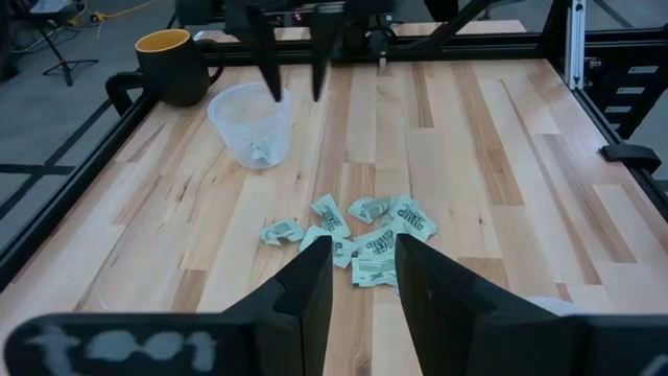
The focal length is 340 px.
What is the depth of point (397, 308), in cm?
32.3
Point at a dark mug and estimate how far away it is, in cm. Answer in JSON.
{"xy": [172, 73], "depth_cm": 54.3}
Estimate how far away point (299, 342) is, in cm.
5.4
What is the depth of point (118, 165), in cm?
49.9
